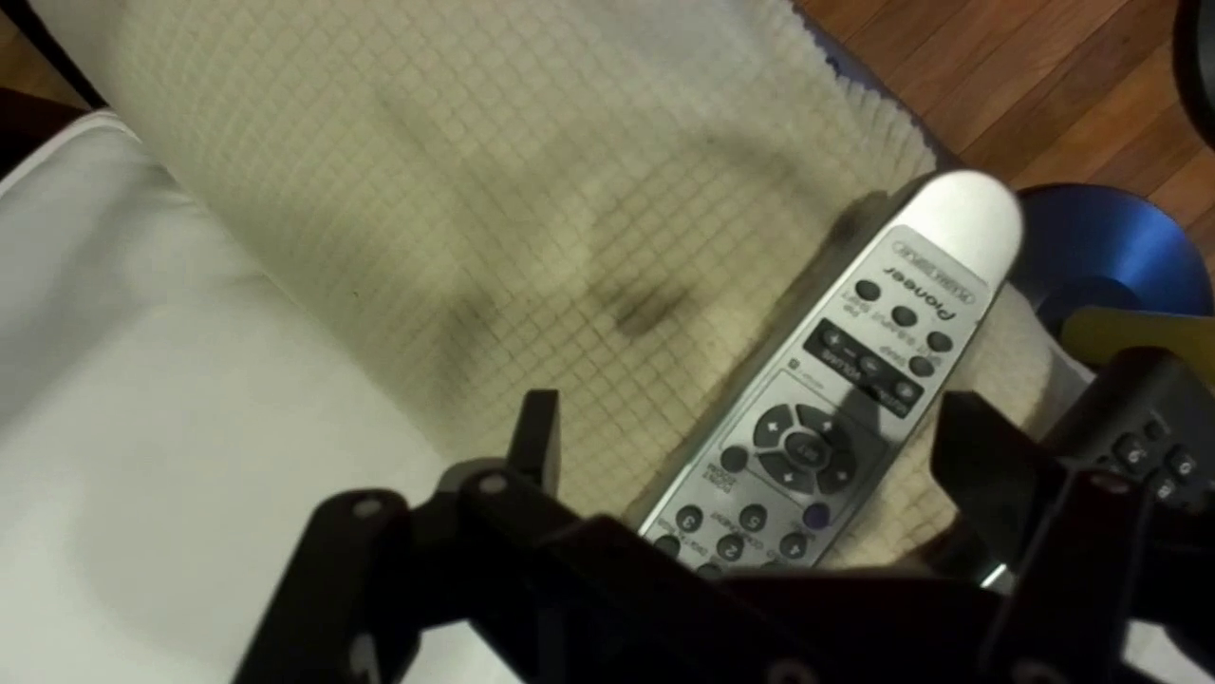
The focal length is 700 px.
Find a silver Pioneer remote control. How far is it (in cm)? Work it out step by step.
Location: (834, 399)
Endpoints: (787, 332), (911, 434)
Apparent span = sqrt((911 - 787)^2 + (434 - 332)^2) = 161 px
True span ≈ 4.3 cm
Depth = focal length * true span / apparent span = 700 * 4.3 / 161 = 18.7 cm
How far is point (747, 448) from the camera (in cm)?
18.9
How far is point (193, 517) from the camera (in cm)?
41.1
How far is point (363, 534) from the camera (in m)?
0.100
